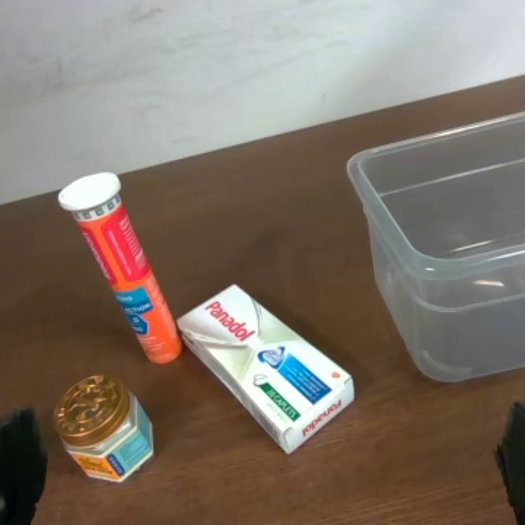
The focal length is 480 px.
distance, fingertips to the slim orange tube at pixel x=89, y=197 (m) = 0.201
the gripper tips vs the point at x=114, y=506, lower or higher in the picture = higher
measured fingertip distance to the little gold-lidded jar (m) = 0.179
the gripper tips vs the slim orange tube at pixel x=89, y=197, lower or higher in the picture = lower
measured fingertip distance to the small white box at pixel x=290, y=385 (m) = 0.176
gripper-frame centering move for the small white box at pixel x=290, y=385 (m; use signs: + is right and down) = (0.008, 0.107)
